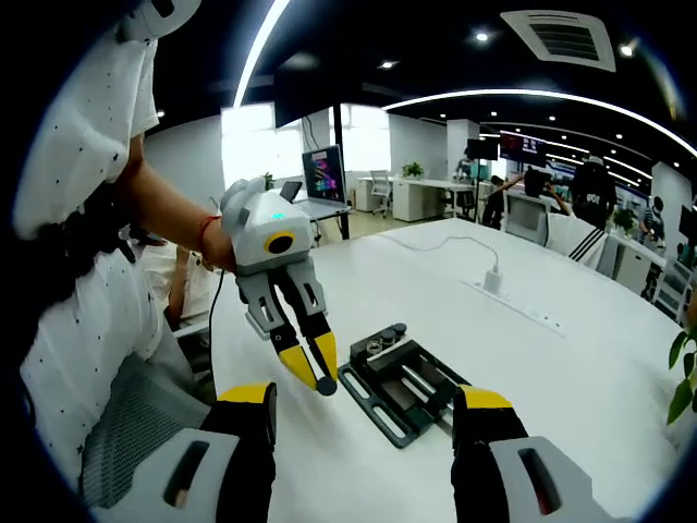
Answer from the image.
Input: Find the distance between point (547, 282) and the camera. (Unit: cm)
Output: 52.2 centimeters.
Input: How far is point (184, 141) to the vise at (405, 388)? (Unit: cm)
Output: 472.8 centimeters.
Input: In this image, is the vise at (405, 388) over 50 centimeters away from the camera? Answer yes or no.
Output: No.
